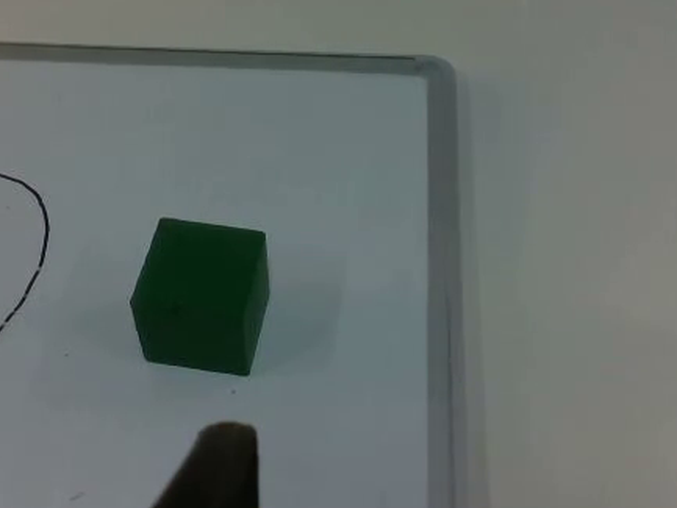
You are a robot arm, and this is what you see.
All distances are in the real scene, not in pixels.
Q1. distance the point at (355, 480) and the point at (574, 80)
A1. 0.291 m.

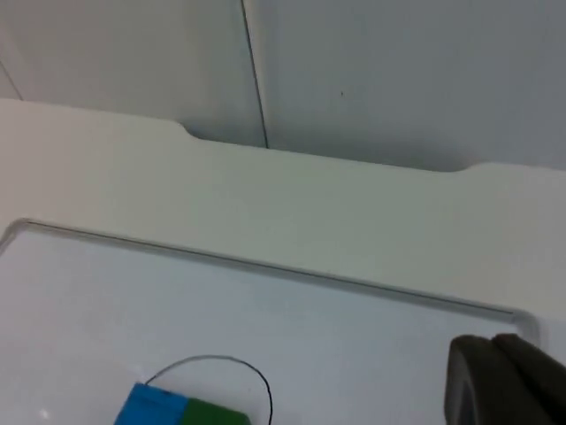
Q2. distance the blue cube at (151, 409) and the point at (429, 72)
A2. 0.438 m.

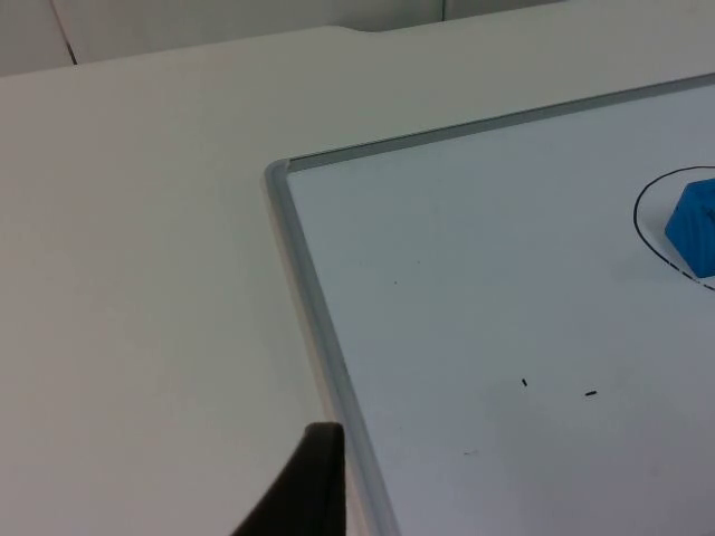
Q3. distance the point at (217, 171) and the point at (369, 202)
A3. 0.135 m.

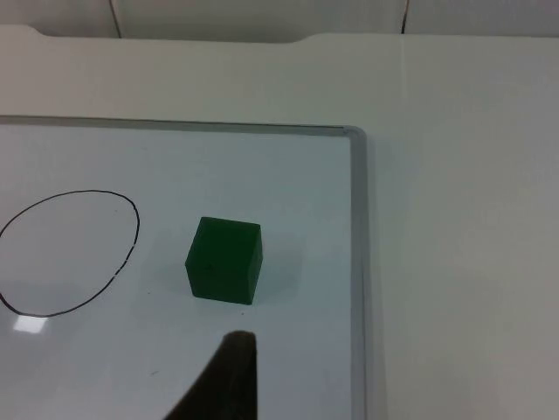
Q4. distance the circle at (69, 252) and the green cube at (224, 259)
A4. 0.163 m.

